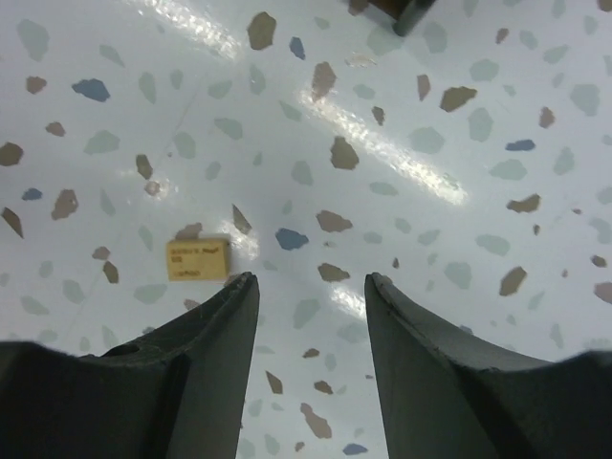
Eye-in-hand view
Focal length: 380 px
Depth of the surface at <156, 31> minus depth of the surface at <219, 297>? Round it.
~3 inches
Estimate depth: the surface at <87, 245>. Round it.
~9 inches
From the camera, how far is the surface at <258, 200>? Round it.
~8 inches
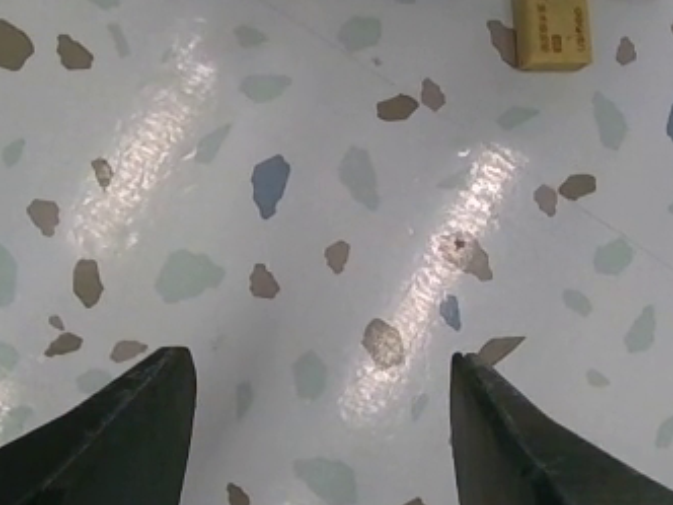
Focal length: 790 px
Estimate depth: the surface at <179, 232>. Round it.
~9 inches
From the camera, how far is the surface at <438, 289>? Round it.
~10 inches
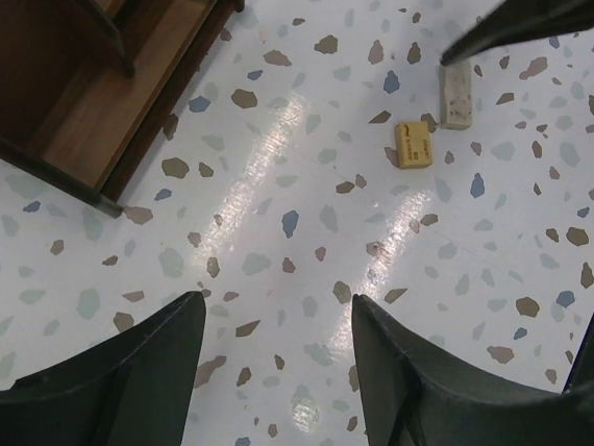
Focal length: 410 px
Estimate depth: the surface at <182, 195>. Round it.
~11 inches
From the camera, how far is the surface at <232, 139>? Round it.
~11 inches
